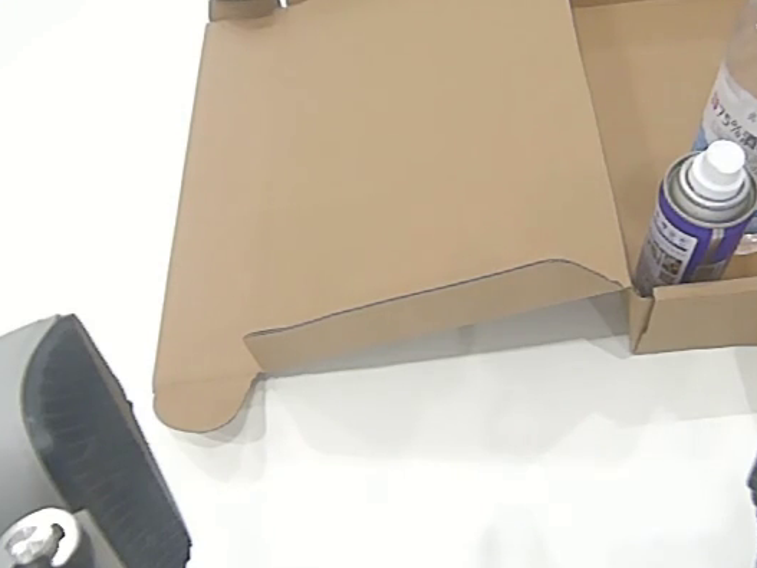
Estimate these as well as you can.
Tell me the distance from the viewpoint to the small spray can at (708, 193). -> 30.4 cm.
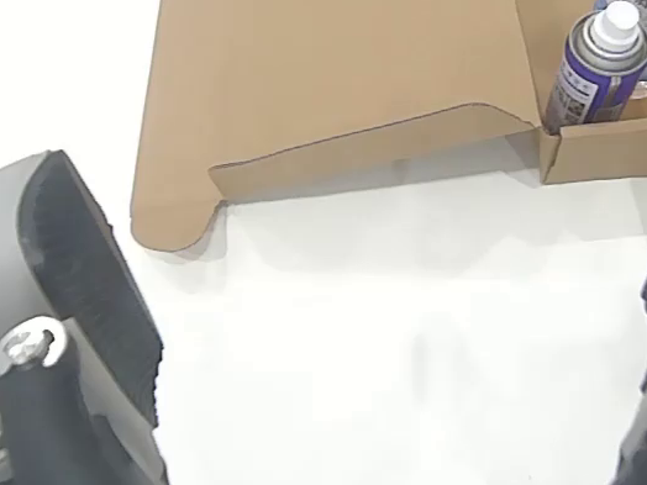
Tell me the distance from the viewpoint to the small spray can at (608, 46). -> 30.3 cm.
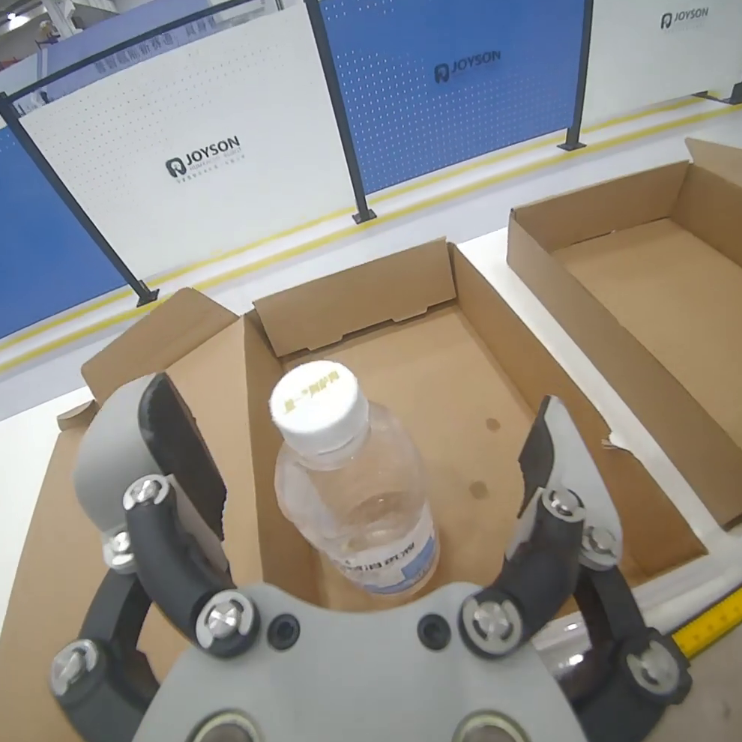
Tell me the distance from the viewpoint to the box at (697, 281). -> 33.5 cm.
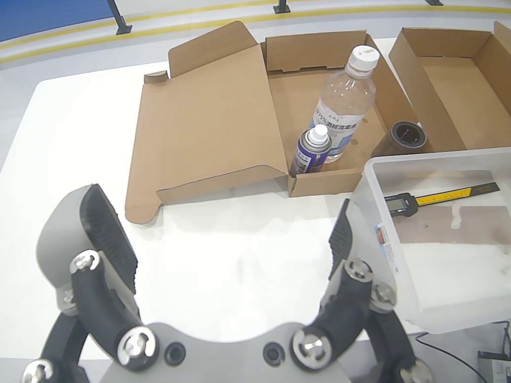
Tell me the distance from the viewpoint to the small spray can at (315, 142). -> 30.4 cm.
